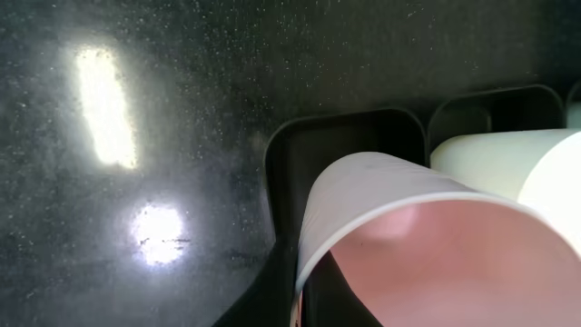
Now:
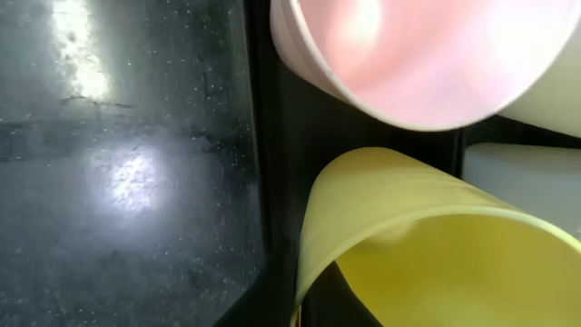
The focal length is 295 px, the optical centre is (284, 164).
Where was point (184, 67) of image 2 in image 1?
[225, 209]
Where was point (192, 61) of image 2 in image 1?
[230, 204]
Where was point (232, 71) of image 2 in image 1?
[260, 208]
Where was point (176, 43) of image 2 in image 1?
[219, 194]
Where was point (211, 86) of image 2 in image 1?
[245, 221]
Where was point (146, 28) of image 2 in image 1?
[198, 187]
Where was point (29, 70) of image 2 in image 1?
[120, 224]
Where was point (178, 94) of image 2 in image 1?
[221, 229]
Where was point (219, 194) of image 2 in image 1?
hidden
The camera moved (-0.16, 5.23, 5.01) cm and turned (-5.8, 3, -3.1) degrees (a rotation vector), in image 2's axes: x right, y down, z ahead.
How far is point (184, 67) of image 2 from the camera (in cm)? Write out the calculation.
In image 1: (225, 209)
Lens distortion: small
With the camera's turn undone = (225, 209) rotated by (5.8, -3, 3.1) degrees = (208, 176)
Parallax in y = 176 - 67 = 109 px
Pixels from centre = 176 - 164 = 12 px
Depth = (focal length · move down - pixels from centre · move ahead) / parallax = (295 · 5.23 - 12 · 5.01) / 109 = (1542.85 - 60.12) / 109 = 1482.73 / 109 = 13.6 cm
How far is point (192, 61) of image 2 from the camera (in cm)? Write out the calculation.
In image 1: (230, 204)
Lens distortion: small
With the camera's turn undone = (230, 204) rotated by (5.8, -3, 3.1) degrees = (213, 171)
Parallax in y = 171 - 61 = 110 px
Pixels from centre = 171 - 164 = 7 px
Depth = (focal length · move down - pixels from centre · move ahead) / parallax = (295 · 5.23 - 7 · 5.01) / 110 = (1542.85 - 35.07) / 110 = 1507.78 / 110 = 13.7 cm
